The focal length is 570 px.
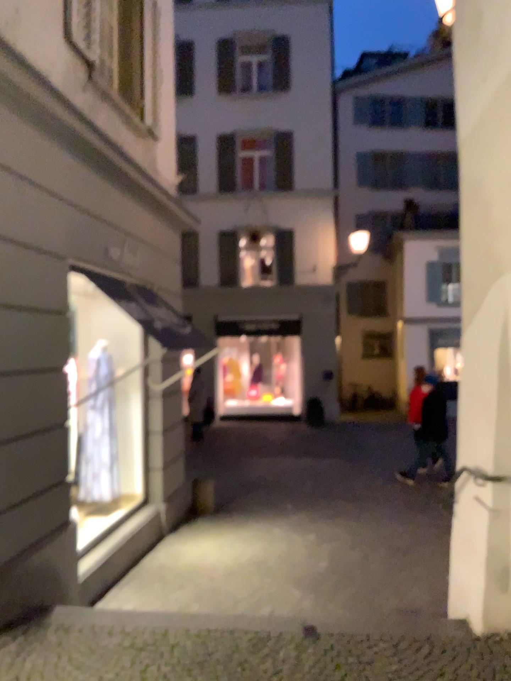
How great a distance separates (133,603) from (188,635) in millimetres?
1633

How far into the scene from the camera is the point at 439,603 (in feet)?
13.0

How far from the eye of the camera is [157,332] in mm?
4758

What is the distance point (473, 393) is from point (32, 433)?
9.05 feet

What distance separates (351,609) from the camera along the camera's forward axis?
4441mm

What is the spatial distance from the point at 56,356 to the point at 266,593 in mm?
2612

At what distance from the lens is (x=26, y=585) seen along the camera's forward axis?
3670mm

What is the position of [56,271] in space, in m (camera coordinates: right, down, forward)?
(-1.42, -0.44, 4.11)

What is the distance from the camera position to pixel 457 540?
3.33 metres

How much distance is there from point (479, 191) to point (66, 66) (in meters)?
3.26

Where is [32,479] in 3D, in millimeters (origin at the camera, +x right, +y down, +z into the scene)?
(-1437, 942, 3709)

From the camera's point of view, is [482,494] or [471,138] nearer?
[482,494]

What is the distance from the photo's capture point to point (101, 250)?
4.87m

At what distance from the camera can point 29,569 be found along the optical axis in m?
3.69

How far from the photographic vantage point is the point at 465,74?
3625 millimetres

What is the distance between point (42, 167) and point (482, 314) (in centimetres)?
299

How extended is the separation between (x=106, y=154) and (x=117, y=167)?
0.25 meters

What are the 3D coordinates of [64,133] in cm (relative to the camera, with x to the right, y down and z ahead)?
(-135, -142, 407)

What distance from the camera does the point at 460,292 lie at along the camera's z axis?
145 inches
